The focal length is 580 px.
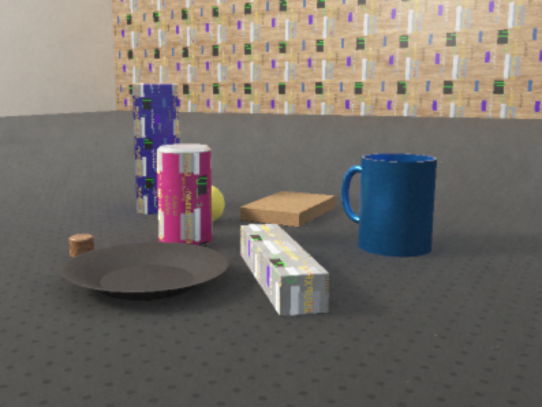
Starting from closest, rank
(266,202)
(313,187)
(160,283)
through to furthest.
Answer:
(160,283) < (266,202) < (313,187)

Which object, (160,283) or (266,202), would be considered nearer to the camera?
(160,283)

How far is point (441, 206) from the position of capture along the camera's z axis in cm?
96.0

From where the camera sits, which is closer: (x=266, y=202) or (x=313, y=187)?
(x=266, y=202)

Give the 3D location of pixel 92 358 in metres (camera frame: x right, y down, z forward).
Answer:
(-0.129, 0.112, 0.409)

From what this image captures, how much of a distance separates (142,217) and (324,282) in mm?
435

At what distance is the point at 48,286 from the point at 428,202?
16.64 inches

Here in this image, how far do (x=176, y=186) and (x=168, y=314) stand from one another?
21.5 cm

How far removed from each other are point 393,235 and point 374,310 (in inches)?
6.90

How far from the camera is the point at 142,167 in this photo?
0.867 meters

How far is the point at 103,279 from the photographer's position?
0.568 m

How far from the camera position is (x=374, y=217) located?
2.225 feet

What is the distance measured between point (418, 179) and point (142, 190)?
420mm

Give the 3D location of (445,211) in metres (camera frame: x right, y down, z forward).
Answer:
(0.272, 0.012, 0.928)

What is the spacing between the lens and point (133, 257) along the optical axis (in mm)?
621

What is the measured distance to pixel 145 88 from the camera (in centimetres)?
84.5

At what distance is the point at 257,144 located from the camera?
2.000 m

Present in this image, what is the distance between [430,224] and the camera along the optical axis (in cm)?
68.6

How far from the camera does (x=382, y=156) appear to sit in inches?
28.87

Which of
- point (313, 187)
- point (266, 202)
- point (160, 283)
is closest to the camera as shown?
point (160, 283)

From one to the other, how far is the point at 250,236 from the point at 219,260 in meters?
0.044

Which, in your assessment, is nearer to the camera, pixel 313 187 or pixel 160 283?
pixel 160 283

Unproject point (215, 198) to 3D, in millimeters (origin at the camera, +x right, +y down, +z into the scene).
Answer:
(-78, -7, 801)
